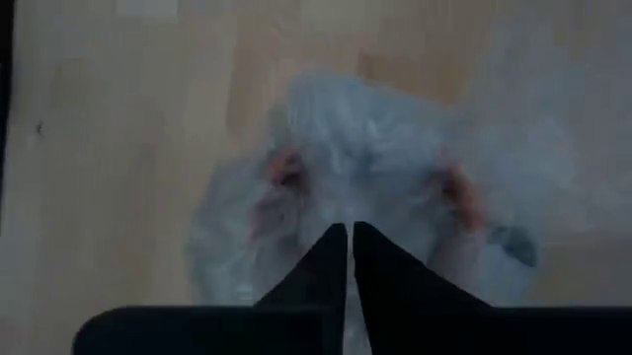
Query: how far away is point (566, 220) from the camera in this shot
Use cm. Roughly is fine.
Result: 22 cm
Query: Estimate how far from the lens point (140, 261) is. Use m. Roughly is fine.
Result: 0.24 m
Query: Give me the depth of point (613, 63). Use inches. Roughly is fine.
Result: 9 in
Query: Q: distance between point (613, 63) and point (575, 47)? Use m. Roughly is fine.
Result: 0.03 m
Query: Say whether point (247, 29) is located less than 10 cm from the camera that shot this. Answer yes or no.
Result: no
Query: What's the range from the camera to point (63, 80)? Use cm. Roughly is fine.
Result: 23 cm
